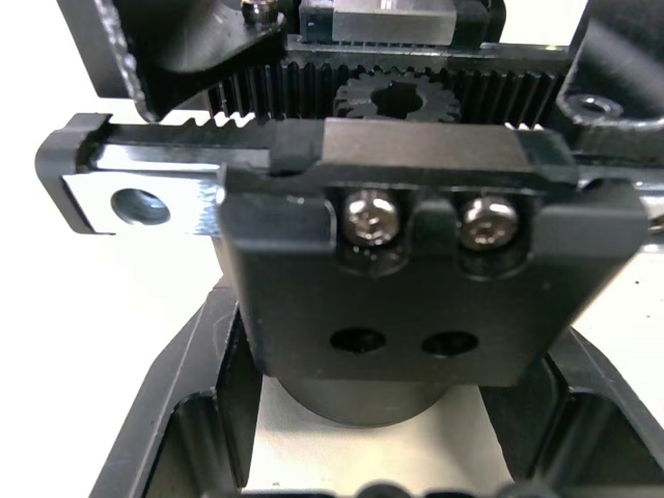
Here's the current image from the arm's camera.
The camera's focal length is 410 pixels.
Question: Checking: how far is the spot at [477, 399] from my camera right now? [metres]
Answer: Around 0.091 m.

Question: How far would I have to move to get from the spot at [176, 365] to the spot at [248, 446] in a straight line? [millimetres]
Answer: Around 21 mm.

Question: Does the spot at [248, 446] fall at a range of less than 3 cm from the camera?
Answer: no

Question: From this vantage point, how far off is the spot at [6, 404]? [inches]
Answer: Looks like 3.5 in.

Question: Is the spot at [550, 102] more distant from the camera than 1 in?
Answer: yes

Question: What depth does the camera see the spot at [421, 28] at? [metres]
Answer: 0.065 m, roughly.

